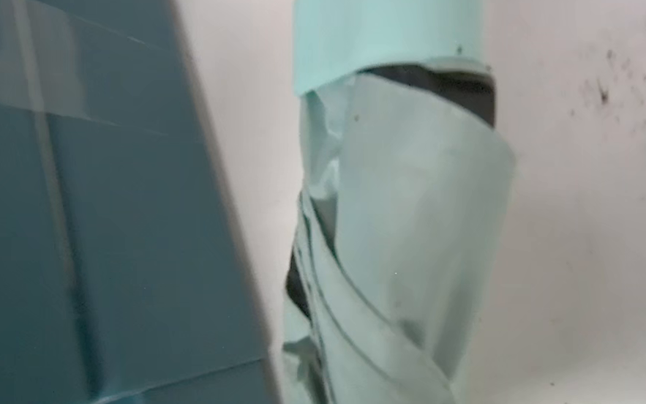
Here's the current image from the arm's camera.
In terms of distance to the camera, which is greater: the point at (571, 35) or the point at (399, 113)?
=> The point at (571, 35).
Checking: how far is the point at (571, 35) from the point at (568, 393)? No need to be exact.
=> Roughly 10 cm.
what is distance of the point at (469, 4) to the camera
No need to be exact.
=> Roughly 8 cm.
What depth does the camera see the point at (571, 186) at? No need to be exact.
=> Roughly 15 cm.
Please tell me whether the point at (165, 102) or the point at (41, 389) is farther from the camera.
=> The point at (165, 102).
